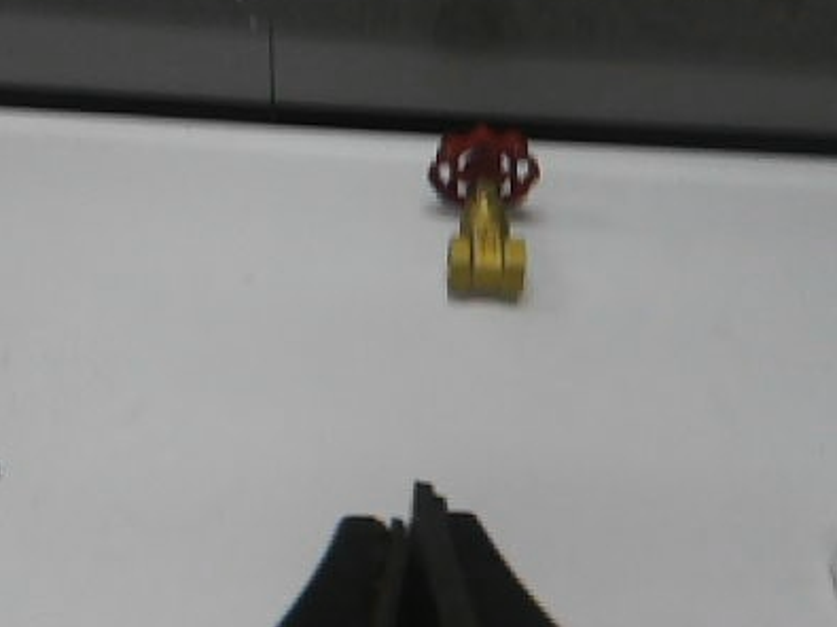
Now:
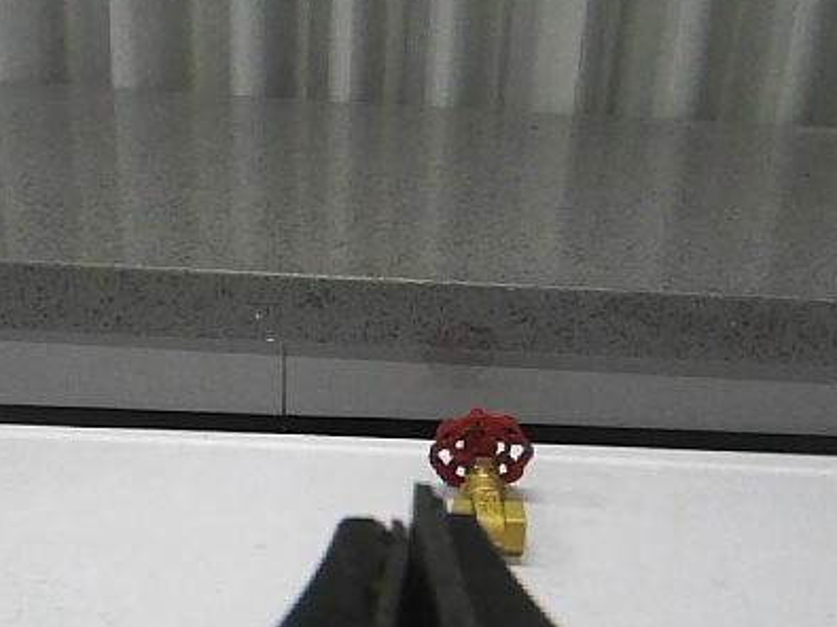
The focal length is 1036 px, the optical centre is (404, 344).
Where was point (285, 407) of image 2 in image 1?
[273, 92]
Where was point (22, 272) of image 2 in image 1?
out of view
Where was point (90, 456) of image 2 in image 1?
[59, 152]
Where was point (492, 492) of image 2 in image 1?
[492, 230]
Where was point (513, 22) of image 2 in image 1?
out of view
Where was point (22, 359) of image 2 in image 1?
out of view
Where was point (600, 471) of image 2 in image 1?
[611, 180]
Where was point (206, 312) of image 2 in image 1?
out of view
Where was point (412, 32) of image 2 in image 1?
out of view
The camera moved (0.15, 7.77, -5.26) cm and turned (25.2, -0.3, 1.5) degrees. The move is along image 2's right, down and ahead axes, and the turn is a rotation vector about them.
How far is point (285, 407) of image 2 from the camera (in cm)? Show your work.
In image 1: (273, 92)
Lens distortion: small
Corrected for the turn = (273, 92) rotated by (-25.2, 0.3, -1.5) degrees = (279, 559)
Shift in y = 559 − 407 = 152 px
Pixels from centre = 559 − 344 = 215 px
Depth = (focal length × move down − pixels from centre × move ahead) ÷ shift = (1036 × 7.77 − 215 × (-5.26)) ÷ 152 = (8049.72 − (-1130.9)) ÷ 152 = 9180.62 ÷ 152 = 60.4 cm
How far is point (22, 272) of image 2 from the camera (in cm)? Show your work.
In image 1: out of view, so can't triangulate
Estimated depth ≈ 55.2 cm
